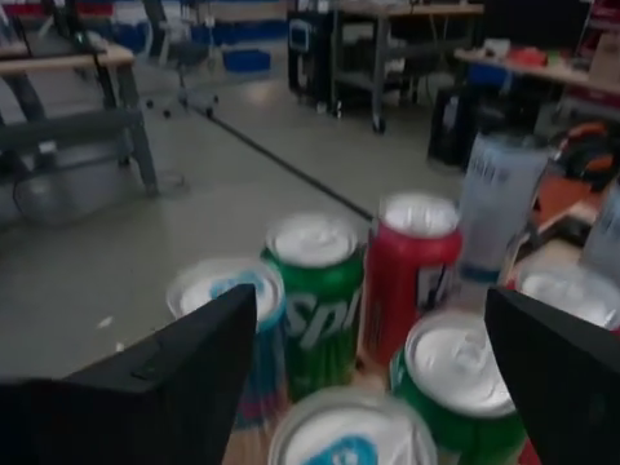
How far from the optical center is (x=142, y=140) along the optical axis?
2.523 m

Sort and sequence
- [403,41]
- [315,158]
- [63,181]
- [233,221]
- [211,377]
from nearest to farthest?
1. [211,377]
2. [233,221]
3. [63,181]
4. [315,158]
5. [403,41]

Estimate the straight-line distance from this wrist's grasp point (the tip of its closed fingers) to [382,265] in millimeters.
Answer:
169

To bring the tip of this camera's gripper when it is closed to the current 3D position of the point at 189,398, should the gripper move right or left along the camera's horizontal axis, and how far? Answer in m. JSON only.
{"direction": "left", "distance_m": 0.038}

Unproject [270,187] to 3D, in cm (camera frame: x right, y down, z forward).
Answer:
(-25.1, -29.1, 277.0)

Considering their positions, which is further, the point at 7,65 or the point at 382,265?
the point at 7,65

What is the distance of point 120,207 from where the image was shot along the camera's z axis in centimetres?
252.3

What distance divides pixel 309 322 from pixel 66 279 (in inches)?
81.04

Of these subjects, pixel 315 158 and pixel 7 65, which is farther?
pixel 315 158

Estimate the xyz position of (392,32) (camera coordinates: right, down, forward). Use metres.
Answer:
(0.732, -1.772, 3.666)

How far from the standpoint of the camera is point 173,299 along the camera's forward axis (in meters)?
0.192

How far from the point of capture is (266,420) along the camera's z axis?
0.699 feet

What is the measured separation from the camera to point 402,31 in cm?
367.6

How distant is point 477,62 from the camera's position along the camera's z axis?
2.980 m

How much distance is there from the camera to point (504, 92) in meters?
2.961

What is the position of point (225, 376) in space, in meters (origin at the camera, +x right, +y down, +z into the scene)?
(-0.016, 0.028, 0.082)

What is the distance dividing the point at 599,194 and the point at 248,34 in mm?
4201

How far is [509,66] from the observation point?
9.011 feet

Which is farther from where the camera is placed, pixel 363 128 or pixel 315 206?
pixel 363 128

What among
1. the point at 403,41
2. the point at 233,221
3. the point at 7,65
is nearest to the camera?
the point at 7,65

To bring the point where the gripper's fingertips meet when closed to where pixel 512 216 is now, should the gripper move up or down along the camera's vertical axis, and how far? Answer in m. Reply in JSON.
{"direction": "up", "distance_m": 0.033}

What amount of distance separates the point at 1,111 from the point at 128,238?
0.923 metres

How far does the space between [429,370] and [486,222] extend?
0.613 feet

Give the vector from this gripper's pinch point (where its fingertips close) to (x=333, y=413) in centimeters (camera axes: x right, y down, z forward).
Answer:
(-1.1, 4.2, 3.3)

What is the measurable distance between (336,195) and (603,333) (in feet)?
8.645

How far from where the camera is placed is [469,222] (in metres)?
0.332

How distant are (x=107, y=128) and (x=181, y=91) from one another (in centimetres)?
200.3
